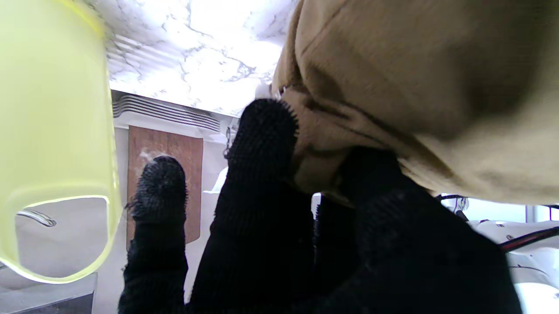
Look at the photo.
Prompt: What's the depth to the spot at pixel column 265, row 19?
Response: 0.219 m

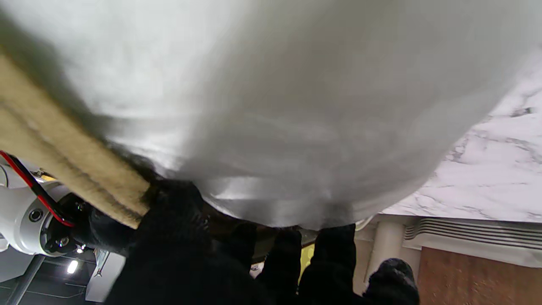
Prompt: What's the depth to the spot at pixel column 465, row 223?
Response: 0.421 m

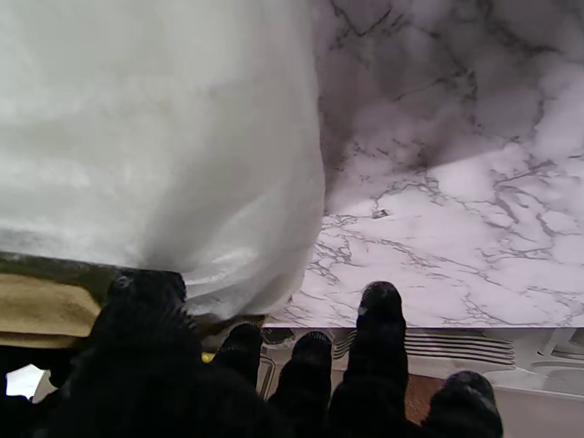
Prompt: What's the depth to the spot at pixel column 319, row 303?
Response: 0.433 m

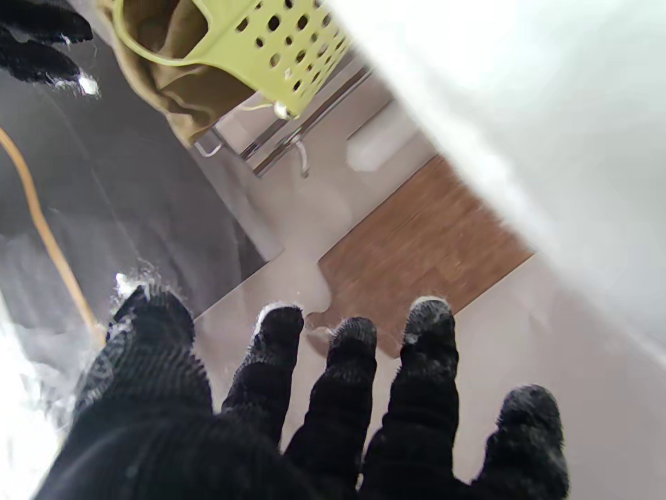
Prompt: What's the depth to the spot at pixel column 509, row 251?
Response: 0.434 m

